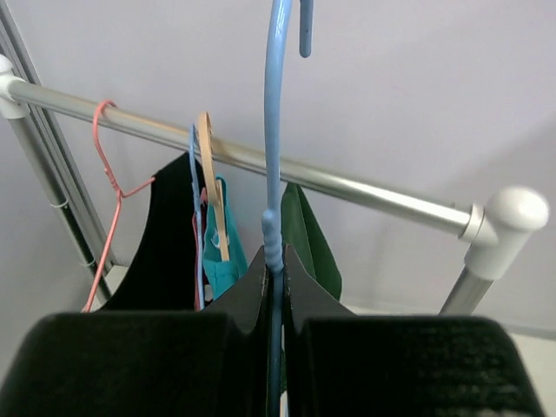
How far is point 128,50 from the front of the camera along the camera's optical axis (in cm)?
51.1

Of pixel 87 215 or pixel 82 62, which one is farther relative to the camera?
pixel 87 215

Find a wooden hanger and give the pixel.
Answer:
[213, 182]

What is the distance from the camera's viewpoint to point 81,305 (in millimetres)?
793

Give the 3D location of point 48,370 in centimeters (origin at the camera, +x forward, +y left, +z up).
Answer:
(3.1, 2.2, -1.5)

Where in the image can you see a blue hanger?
(276,130)

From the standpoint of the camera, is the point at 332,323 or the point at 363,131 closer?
the point at 332,323

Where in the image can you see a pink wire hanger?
(118,193)

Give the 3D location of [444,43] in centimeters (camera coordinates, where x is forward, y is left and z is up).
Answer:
(43.8, -21.3, 21.9)

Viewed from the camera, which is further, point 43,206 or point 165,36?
point 43,206

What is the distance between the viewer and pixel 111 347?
32 mm

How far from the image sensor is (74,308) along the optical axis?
770mm

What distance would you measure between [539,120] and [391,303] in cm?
48.4

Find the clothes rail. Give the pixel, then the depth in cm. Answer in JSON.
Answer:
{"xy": [365, 193], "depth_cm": 23.1}

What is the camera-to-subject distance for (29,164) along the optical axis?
59.7 centimetres

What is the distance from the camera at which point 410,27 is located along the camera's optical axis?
1.419 ft

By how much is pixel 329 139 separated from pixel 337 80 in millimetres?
96

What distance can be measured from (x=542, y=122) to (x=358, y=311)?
0.517 meters

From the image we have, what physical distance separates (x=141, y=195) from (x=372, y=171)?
463 mm

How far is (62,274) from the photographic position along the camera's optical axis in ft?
2.361

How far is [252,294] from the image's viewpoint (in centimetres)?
9.1
